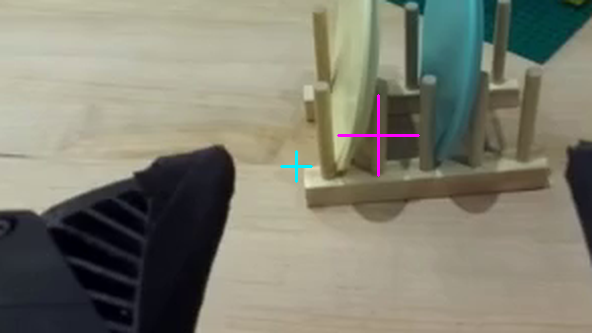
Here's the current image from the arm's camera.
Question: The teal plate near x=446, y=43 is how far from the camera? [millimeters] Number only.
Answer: 355

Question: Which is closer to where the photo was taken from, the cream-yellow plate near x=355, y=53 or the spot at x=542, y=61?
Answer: cream-yellow plate near x=355, y=53

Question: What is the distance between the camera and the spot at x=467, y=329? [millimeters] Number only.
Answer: 326

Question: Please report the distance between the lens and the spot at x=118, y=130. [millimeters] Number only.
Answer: 443

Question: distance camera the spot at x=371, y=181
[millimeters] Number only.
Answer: 374

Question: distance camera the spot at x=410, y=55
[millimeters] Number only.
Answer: 406

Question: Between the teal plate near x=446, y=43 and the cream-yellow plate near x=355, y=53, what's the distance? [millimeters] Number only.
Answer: 49

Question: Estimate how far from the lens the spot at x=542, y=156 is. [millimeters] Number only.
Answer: 372

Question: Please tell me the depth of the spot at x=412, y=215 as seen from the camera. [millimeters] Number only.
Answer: 376

